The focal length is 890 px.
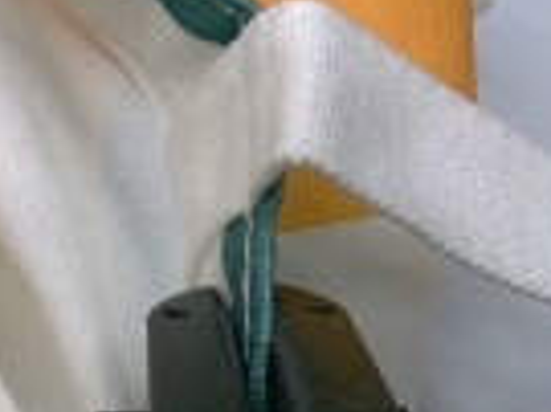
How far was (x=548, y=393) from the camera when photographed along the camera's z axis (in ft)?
0.499

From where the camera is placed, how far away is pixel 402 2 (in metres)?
0.139

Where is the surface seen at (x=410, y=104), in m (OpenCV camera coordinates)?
(0.013, -0.010, 0.091)

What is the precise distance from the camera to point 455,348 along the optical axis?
15.7cm

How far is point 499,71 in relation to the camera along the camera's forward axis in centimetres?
21.5

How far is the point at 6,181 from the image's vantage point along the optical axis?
9.9cm

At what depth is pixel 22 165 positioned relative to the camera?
3.95 inches

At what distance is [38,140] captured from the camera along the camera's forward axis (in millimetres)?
104

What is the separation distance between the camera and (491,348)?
0.158 metres

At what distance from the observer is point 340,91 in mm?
90
